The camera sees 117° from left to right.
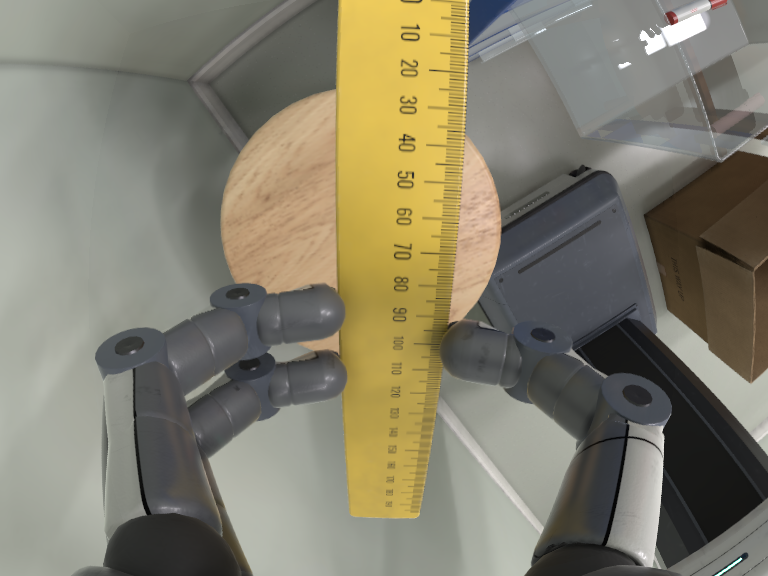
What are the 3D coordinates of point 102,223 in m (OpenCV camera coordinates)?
(-0.354, -0.081, 0.377)

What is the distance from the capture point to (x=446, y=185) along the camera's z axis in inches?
3.81

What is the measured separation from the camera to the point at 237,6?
2.029ft

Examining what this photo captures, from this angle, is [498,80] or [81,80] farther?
[498,80]

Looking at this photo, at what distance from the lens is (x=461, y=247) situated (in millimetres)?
414

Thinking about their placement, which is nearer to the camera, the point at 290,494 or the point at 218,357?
the point at 218,357

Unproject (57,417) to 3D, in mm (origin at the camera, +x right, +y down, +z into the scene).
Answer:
(-280, 111, 223)

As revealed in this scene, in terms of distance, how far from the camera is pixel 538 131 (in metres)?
0.94

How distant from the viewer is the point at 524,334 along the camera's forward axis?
0.10m

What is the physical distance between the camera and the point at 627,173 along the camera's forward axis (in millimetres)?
978

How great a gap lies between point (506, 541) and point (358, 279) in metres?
1.41

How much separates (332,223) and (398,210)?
1.037 feet

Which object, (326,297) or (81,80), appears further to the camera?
(81,80)

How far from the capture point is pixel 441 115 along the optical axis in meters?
0.09

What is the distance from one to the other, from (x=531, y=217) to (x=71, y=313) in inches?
35.38

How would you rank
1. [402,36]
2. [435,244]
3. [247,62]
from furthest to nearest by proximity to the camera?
1. [247,62]
2. [435,244]
3. [402,36]

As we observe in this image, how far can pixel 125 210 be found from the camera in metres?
0.43

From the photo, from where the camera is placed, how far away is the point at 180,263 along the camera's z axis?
19.34 inches

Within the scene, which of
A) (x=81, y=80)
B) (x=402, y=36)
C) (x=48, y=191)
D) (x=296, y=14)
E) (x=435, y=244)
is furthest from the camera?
(x=296, y=14)

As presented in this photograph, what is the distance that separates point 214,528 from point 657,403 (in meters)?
0.09

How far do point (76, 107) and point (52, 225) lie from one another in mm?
245

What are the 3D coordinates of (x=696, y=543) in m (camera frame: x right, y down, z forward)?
(0.505, 0.413, 0.355)

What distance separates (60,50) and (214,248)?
44.4 cm
